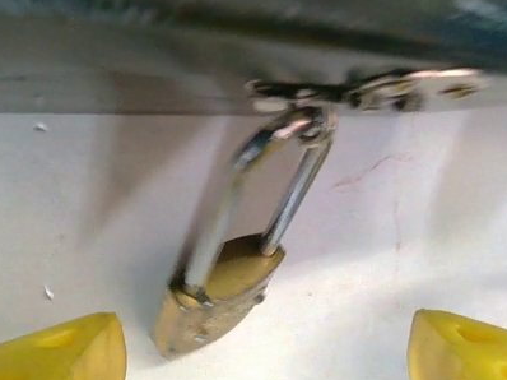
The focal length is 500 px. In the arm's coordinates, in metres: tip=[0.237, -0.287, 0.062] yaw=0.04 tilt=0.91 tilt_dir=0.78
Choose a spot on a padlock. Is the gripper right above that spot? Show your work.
Padlock: pixel (224, 278)
Where the gripper would land: (204, 317)
Offset right in the picture ≈ 0.004 m
Offset up in the picture ≈ 0.008 m
Picture right, in the arm's axes = (cos(yaw), sin(yaw)) = (cos(0.04), sin(0.04)) = (0.999, 0.040)
Picture up, in the arm's axes = (-sin(yaw), cos(yaw)) = (-0.040, 0.999)
Move = offset right * picture right + offset up * picture up = 0.004 * (0.999, 0.040) + 0.008 * (-0.040, 0.999) = (0.004, 0.008) m
New position = tip + move = (0.237, -0.287) + (0.004, 0.008) = (0.241, -0.279) m
Length of the move = sqrt(0.004^2 + 0.008^2) = 0.009 m
Lined up (within 0.02 m)? 0.009 < 0.02, so yes
